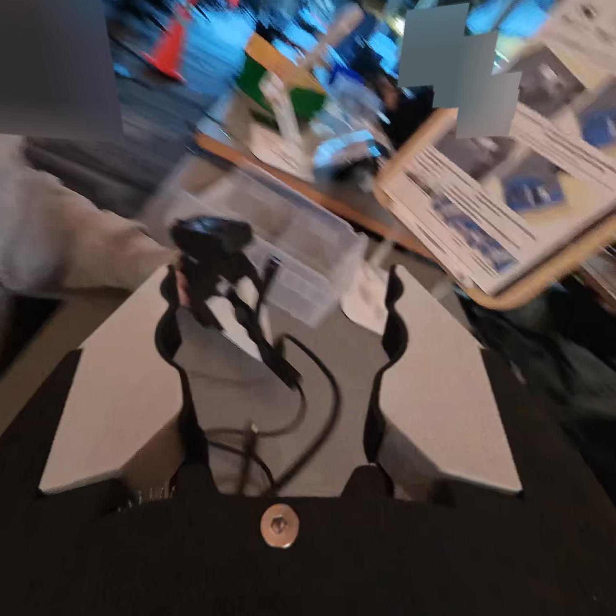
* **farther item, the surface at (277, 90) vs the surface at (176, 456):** the surface at (277, 90)
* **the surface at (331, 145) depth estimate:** 35.4 inches
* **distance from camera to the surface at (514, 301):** 20.7 inches
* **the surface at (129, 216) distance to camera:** 61.7 inches
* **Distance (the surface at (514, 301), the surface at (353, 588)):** 22.3 inches
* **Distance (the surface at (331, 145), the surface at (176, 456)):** 37.8 inches
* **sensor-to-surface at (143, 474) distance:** 2.5 inches
